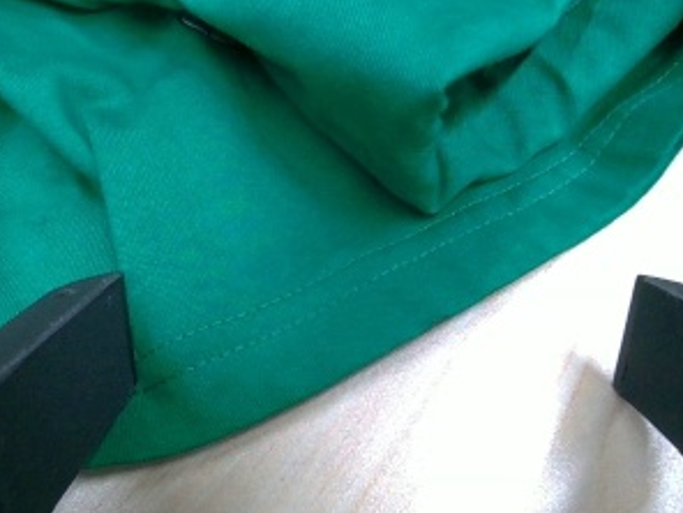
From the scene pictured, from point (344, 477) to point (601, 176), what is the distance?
0.088 metres

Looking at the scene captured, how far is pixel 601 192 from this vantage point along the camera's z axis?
116 mm

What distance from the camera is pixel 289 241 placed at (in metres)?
0.097

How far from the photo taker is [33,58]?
0.108 m

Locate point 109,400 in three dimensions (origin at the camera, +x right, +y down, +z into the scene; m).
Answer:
(-0.035, 0.022, 0.075)

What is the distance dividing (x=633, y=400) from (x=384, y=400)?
4.5 cm

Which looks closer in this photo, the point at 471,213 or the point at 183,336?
the point at 183,336

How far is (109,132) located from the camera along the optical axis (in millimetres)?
102

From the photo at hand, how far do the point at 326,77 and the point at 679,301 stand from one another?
0.065 meters

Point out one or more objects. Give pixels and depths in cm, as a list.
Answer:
- green cloth (303, 153): 10.6 cm

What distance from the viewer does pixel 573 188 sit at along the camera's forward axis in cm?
11.6

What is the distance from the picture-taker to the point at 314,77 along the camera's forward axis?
0.089 meters

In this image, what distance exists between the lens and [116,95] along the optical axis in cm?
10.7

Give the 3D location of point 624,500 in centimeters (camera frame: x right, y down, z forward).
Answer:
(5.0, 4.3, 8.9)

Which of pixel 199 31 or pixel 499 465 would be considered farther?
pixel 199 31

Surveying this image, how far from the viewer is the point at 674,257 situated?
0.111m

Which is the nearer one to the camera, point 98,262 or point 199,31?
point 98,262

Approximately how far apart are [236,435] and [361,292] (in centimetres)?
3.5
